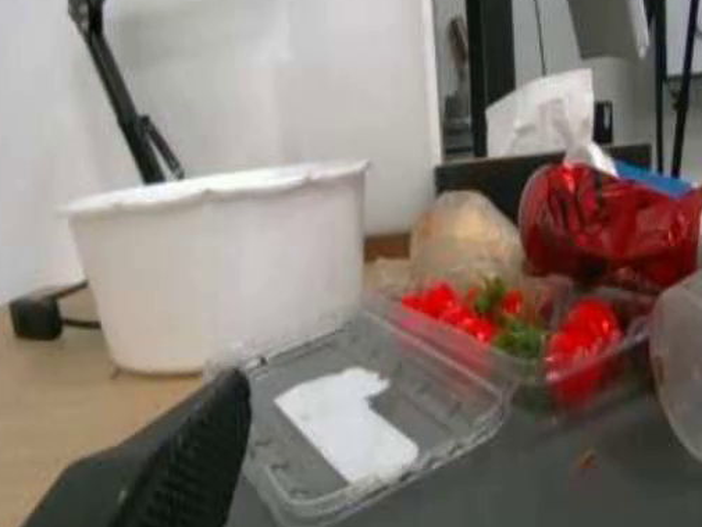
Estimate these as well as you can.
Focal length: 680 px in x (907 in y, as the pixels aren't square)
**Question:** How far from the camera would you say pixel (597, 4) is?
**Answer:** Around 134 cm

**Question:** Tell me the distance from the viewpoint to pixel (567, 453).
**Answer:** Around 28 cm

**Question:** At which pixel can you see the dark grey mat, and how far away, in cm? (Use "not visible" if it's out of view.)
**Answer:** (578, 524), 23 cm

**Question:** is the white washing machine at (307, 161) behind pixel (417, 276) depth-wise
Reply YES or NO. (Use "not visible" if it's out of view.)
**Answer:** not visible

